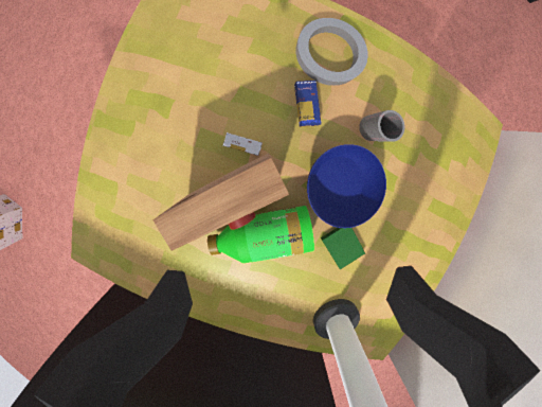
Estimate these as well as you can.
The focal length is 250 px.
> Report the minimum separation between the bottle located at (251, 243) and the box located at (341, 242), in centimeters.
Roughly 2 cm.
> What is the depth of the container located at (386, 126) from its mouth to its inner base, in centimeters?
Roughly 6 cm.
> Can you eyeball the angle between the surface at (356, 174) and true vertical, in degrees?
Roughly 88 degrees.
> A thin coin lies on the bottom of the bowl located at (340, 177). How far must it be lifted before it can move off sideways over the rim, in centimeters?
Roughly 4 cm.
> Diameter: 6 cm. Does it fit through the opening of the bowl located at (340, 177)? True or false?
True.
